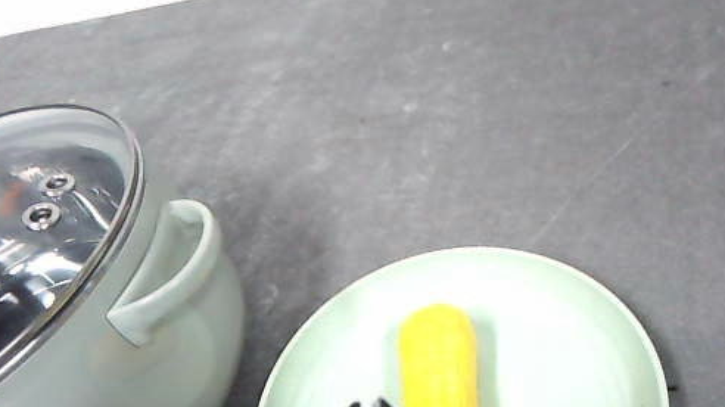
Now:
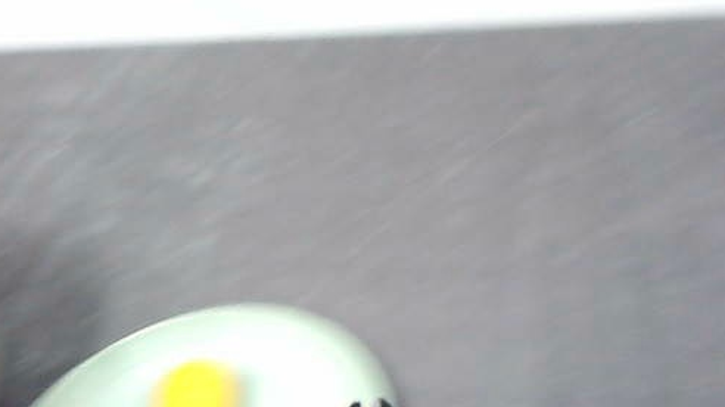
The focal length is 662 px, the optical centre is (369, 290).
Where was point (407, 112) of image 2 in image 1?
[639, 8]
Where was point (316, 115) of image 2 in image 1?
[529, 25]
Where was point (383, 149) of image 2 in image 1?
[614, 55]
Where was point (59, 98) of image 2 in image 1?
[264, 37]
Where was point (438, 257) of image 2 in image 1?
[694, 179]
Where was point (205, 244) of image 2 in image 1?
[422, 178]
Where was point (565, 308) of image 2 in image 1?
out of view
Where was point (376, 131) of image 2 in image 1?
[603, 35]
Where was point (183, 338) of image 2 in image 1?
[412, 280]
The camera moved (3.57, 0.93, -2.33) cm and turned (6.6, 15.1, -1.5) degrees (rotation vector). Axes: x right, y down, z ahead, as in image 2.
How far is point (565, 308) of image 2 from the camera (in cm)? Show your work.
Match in image 1: out of view, so can't triangulate
Depth by eye ≈ 42.4 cm
